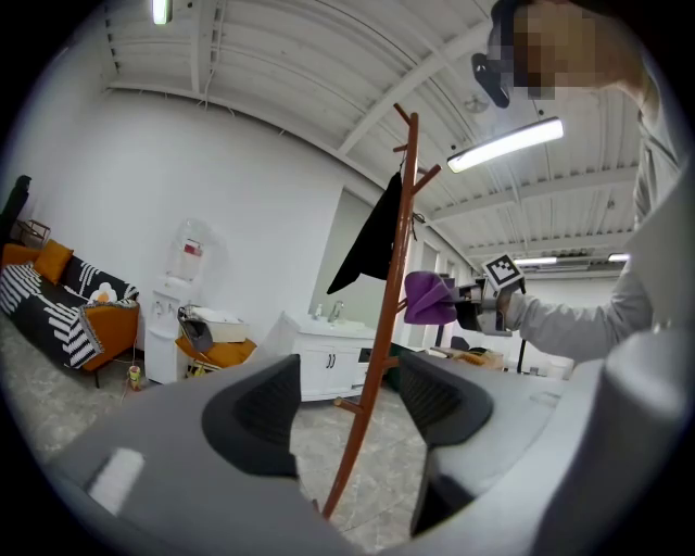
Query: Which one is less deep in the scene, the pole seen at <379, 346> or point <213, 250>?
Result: The pole seen at <379, 346> is nearer the lens.
